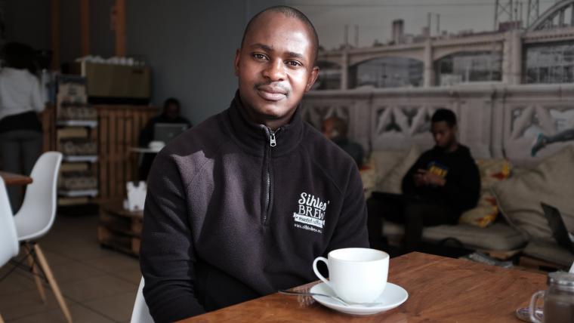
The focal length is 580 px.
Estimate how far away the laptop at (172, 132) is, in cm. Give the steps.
Opposite edges: (153, 127), (188, 127)
True span: about 39.6 cm
Span in pixels = 188 - 153 = 35 px
Depth = focal length * true span / span in pixels = 580 * 39.6 / 35 = 656.2 cm
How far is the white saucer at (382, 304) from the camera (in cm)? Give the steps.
Opposite edges: (312, 298), (408, 297)
True span: about 16.5 cm
Span in pixels = sqrt((408 - 312)^2 + (298 - 297)^2) = 96 px
Depth = focal length * true span / span in pixels = 580 * 16.5 / 96 = 99.7 cm
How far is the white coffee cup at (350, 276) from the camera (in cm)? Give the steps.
Opposite edges: (312, 268), (389, 268)
True span: about 12.8 cm
Span in pixels = 389 - 312 = 77 px
Depth = focal length * true span / span in pixels = 580 * 12.8 / 77 = 96.4 cm
